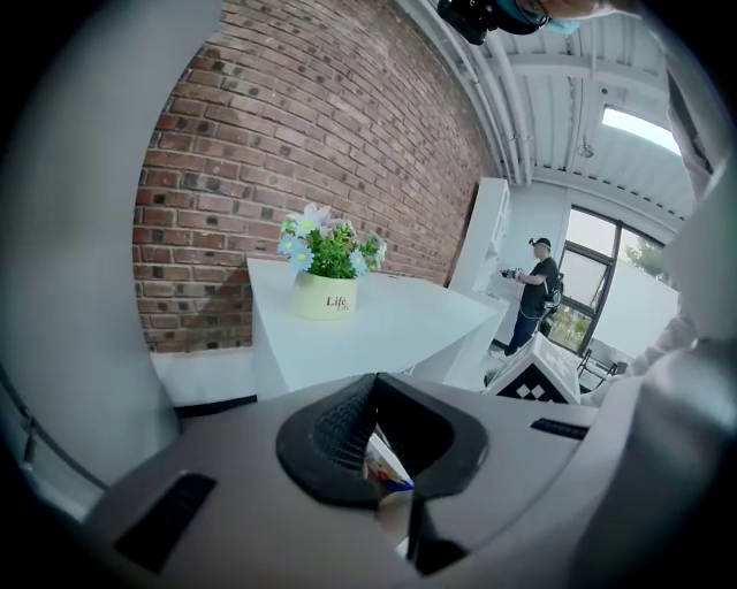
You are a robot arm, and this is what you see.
> Give me the range from the camera to the surface at (x=326, y=380). (Unit: centimeters)
17 cm.
> For this image, determine the depth of the surface at (x=379, y=231). (Unit: centimeters)
91 cm.
> Say whether the surface at (x=517, y=295) is located less than 500 cm from the camera that shot this.
Yes.
> closer to camera: the surface at (x=510, y=289) or the surface at (x=323, y=365)?
The surface at (x=323, y=365).
> Looking at this photo, is the surface at (x=511, y=324) or the surface at (x=473, y=190) farther from where the picture was taken?
The surface at (x=511, y=324).
> What's the length of the vector from the surface at (x=473, y=190) to the surface at (x=517, y=295) (centimeters)?
169 cm.
